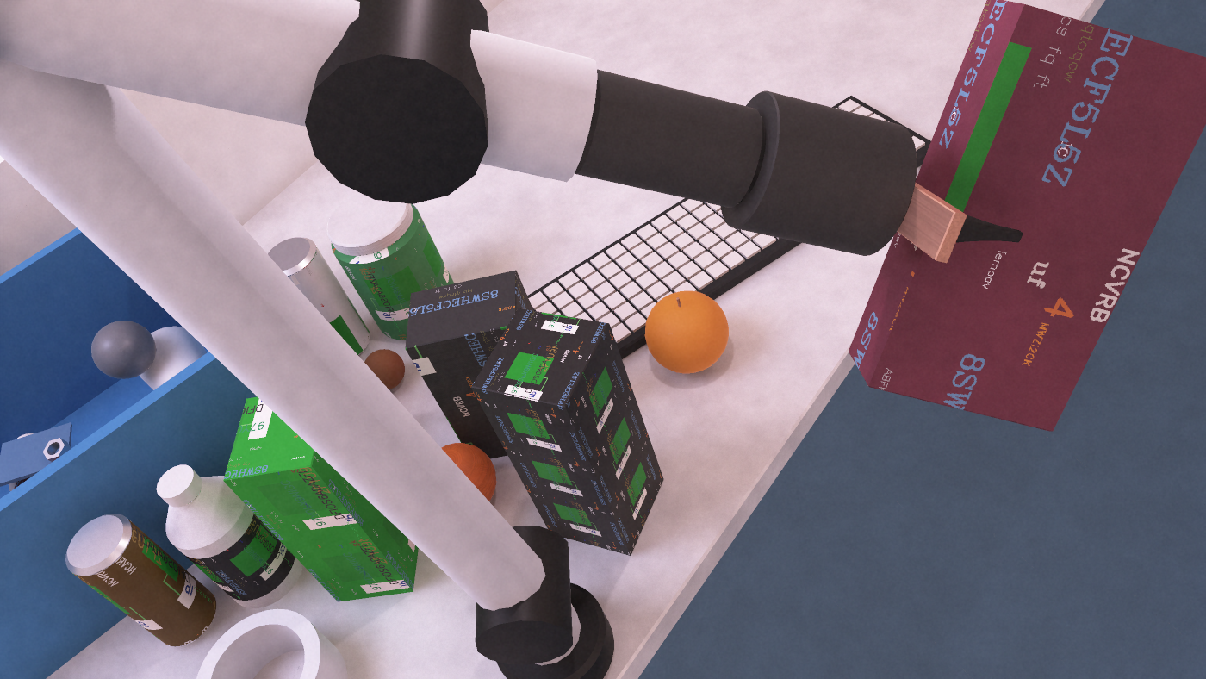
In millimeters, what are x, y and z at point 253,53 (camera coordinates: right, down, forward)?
(-121, -99, 345)

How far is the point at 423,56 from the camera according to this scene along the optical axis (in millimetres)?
339

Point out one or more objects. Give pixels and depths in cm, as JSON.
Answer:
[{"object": "ball", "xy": [387, 367], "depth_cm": 94.5}]

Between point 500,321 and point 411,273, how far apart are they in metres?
0.215

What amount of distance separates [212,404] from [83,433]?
1.004 ft

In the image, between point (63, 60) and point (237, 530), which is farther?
point (237, 530)

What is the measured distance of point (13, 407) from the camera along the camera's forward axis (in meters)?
1.013

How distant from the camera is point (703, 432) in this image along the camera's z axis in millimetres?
849

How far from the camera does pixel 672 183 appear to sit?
15.79 inches

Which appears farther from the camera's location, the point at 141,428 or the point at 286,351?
the point at 141,428

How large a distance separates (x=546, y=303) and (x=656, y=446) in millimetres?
204

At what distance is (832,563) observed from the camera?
1.409 m

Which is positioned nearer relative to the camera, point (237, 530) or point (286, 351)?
point (286, 351)

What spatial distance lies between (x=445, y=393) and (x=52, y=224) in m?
0.524

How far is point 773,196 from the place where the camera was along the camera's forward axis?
0.398 metres

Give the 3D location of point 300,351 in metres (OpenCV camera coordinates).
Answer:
(-0.141, 0.005, 0.463)

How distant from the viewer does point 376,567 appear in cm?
78.3

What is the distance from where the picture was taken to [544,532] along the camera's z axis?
2.238 feet
